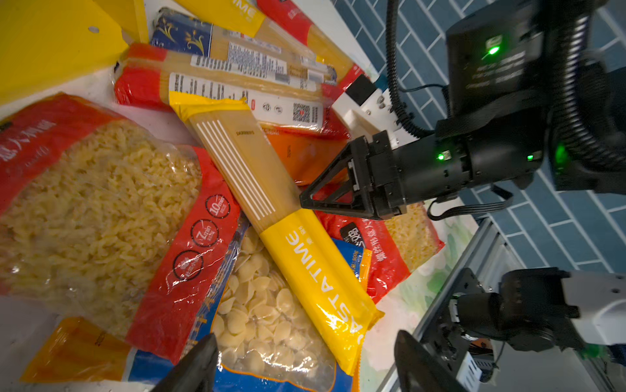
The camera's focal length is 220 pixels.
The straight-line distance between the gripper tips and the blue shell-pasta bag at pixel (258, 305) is 129 mm.
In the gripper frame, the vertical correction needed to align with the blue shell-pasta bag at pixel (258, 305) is 80 mm down.
